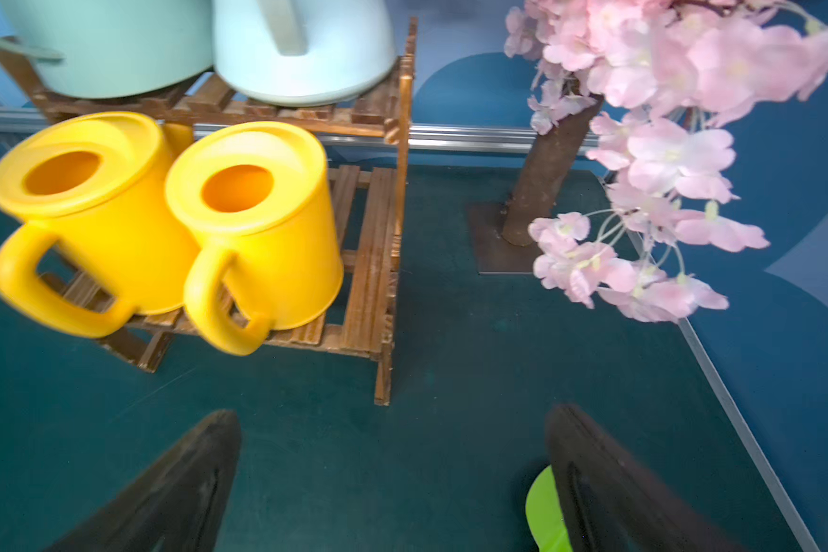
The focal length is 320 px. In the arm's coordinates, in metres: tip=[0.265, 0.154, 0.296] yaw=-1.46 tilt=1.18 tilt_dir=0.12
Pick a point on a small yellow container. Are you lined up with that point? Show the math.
Small yellow container: pixel (246, 183)
Going straight down, the gripper lands at: (389, 515)
Error right in the image ≈ -0.093 m
Error up in the image ≈ 0.143 m
Image right, in the arm's axes = (cos(yaw), sin(yaw)) = (cos(-1.46), sin(-1.46)) = (0.111, -0.994)
Image up, in the arm's axes = (-sin(yaw), cos(yaw)) = (0.994, 0.111)
Move = error right · image right + error up · image up = -0.093 · (0.111, -0.994) + 0.143 · (0.994, 0.111) = (0.132, 0.108) m
Target = tip + move = (0.265, 0.154) + (0.132, 0.108) = (0.397, 0.262) m
Distance to move = √(0.132² + 0.108²) = 0.171 m
Lined up (within 0.02 m)? 0.171 ≥ 0.02, so no
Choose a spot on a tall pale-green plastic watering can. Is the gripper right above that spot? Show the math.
Tall pale-green plastic watering can: pixel (110, 39)
Going straight down, the gripper lands at: (389, 515)
Error right in the image ≈ -0.186 m
Error up in the image ≈ 0.213 m
Image right, in the arm's axes = (cos(yaw), sin(yaw)) = (cos(-1.46), sin(-1.46)) = (0.111, -0.994)
Image up, in the arm's axes = (-sin(yaw), cos(yaw)) = (0.994, 0.111)
Move = error right · image right + error up · image up = -0.186 · (0.111, -0.994) + 0.213 · (0.994, 0.111) = (0.191, 0.209) m
Target = tip + move = (0.265, 0.154) + (0.191, 0.209) = (0.456, 0.363) m
Distance to move = √(0.191² + 0.209²) = 0.283 m
Lined up (within 0.02 m)? 0.283 ≥ 0.02, so no
